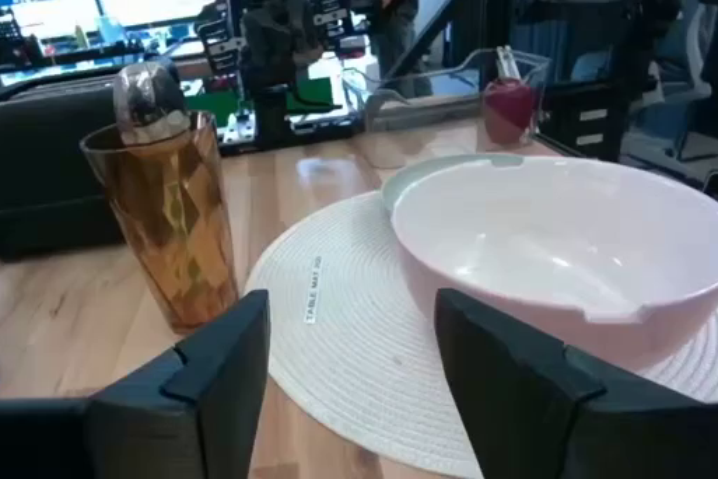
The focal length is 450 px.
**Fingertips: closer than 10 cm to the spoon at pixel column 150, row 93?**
no

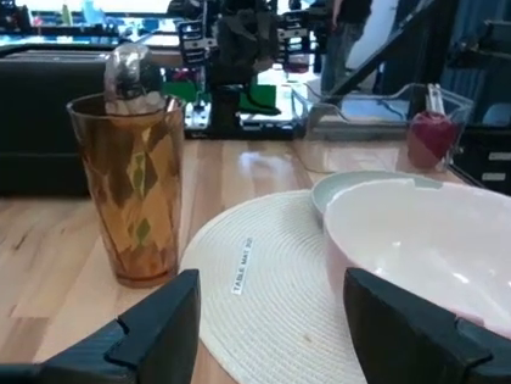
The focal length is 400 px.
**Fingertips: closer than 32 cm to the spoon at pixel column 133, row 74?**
yes

